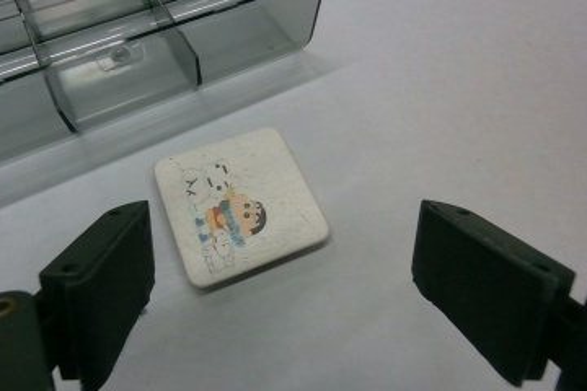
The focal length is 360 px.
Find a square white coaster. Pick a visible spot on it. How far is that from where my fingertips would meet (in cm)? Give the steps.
Where the fingertips would meet: at (284, 219), depth ~ 11.4 cm
Square white coaster: at (245, 215), depth ~ 14.9 cm
Forward = object depth - fingertip depth = 14.9 - 11.4 = 3.5 cm
Right of the fingertips ~ -1.3 cm
Down from the fingertips ~ 0.1 cm
Distance = sqrt(forward**2 + right**2 + down**2) = sqrt(3.5**2 + (-1.3)**2 + 0.1**2) = 3.7 cm
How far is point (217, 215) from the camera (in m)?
0.15
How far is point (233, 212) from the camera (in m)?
0.15
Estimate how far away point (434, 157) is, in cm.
17.0
